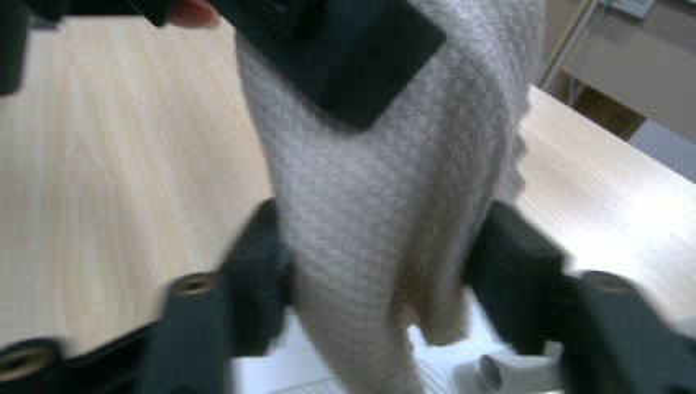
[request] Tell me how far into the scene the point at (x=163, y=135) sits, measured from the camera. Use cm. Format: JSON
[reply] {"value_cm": 28.3}
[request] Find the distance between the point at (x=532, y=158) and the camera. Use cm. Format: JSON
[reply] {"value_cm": 35.8}
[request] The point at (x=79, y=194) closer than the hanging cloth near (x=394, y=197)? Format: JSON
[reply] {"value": false}
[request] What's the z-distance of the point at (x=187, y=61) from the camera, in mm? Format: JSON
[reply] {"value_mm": 369}
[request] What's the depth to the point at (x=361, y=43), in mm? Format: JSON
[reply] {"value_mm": 57}
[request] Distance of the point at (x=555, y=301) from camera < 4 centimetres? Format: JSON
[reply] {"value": false}
